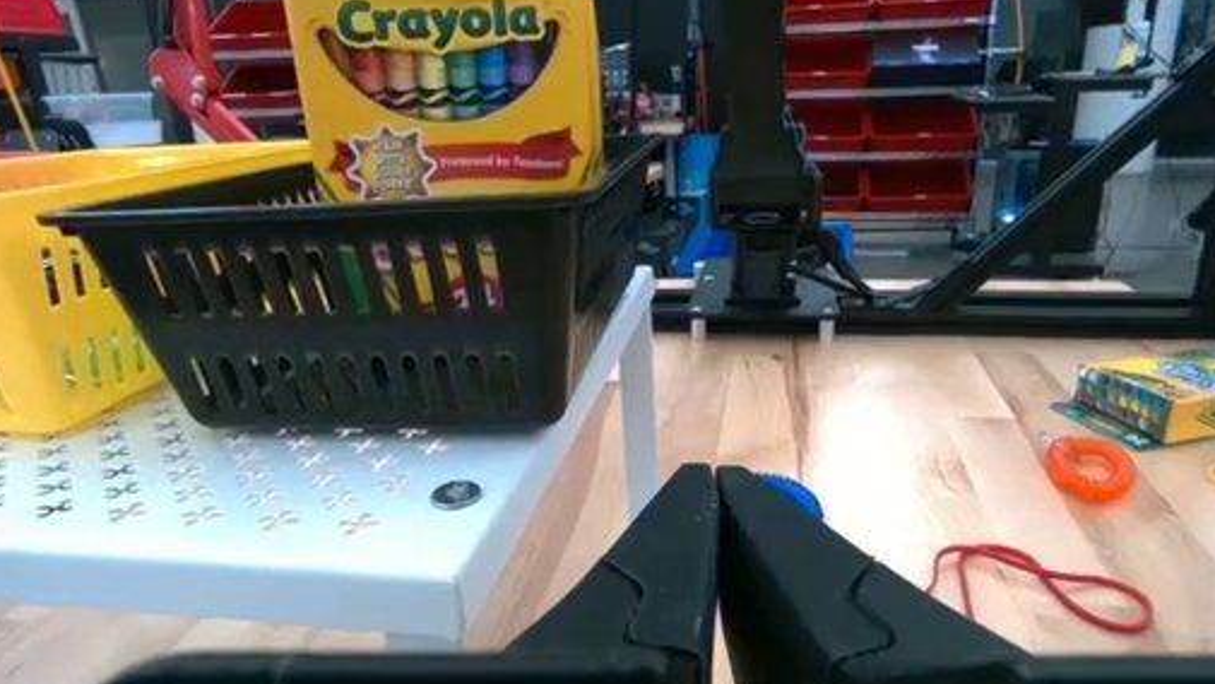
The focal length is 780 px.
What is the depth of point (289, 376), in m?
0.167
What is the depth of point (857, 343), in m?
0.639
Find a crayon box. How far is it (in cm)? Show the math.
Position in the image: (451, 85)
Edges: (301, 89), (597, 82)
Size in pixels = sqrt((597 - 301)**2 + (89 - 82)**2) = 296 px
Actual size ~ 7.6 cm
Depth = focal length * actual size / size in pixels = 780 * 7.6 / 296 = 20.0 cm
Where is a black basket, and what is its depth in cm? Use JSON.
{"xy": [376, 314], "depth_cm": 15.6}
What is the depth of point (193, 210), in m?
0.149
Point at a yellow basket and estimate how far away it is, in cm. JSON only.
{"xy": [6, 348], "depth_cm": 16.9}
